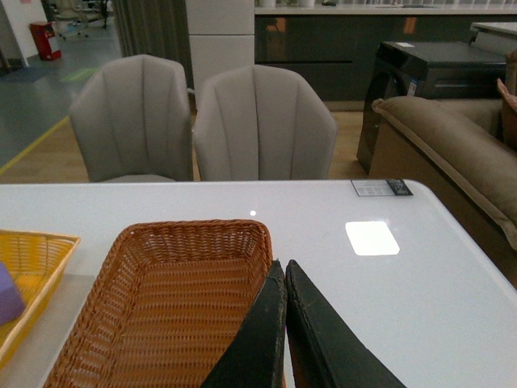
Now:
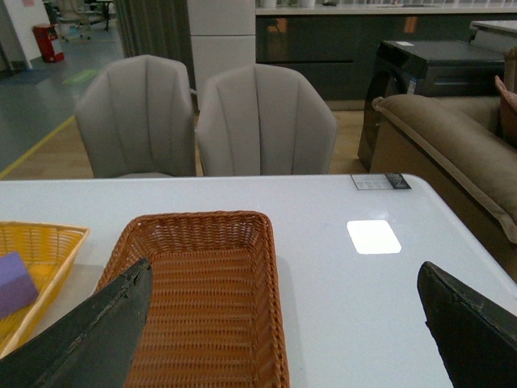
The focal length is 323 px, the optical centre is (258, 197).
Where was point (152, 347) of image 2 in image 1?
[143, 365]
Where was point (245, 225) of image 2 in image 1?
[243, 234]
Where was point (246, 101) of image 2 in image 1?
[244, 103]
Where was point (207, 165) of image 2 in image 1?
[204, 167]
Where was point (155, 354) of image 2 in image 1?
[147, 373]
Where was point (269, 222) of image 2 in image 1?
[267, 232]
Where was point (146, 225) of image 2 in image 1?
[139, 233]
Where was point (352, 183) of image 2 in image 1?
[353, 189]
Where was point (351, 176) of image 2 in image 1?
[352, 182]
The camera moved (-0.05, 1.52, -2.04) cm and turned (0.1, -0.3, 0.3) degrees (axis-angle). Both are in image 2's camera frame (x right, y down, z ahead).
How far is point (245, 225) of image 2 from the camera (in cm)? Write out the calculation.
Match in image 1: (243, 234)
Lens distortion: small
With the camera's turn undone = (243, 234) rotated by (-0.1, 0.3, -0.3) degrees = (245, 235)
Shift in y = 235 − 225 = 10 px
Pixels from centre = 235 − 197 = 38 px
Depth = (focal length × move down − pixels from centre × move ahead) ÷ shift = (323 × 1.52 − 38 × (-2.04)) ÷ 10 = (490.96 − (-77.52)) ÷ 10 = 568.48 ÷ 10 = 56.8 cm
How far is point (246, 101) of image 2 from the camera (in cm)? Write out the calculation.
Match in image 1: (244, 103)
Lens distortion: small
With the camera's turn undone = (244, 103) rotated by (-0.1, 0.3, -0.3) degrees = (245, 104)
Shift in y = 104 − 101 = 3 px, too small to triangulate
Depth ≈ 104.3 cm
